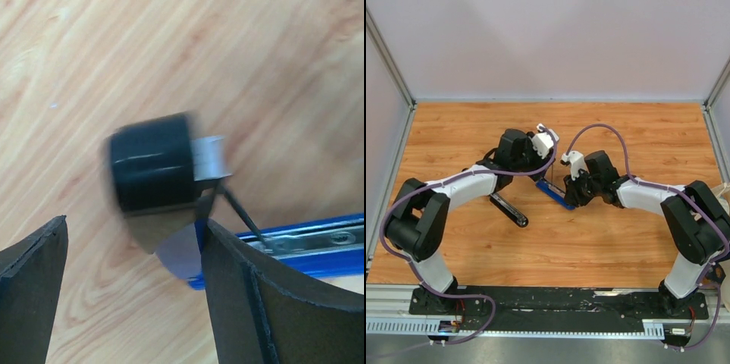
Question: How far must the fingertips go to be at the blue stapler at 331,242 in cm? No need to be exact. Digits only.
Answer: 12

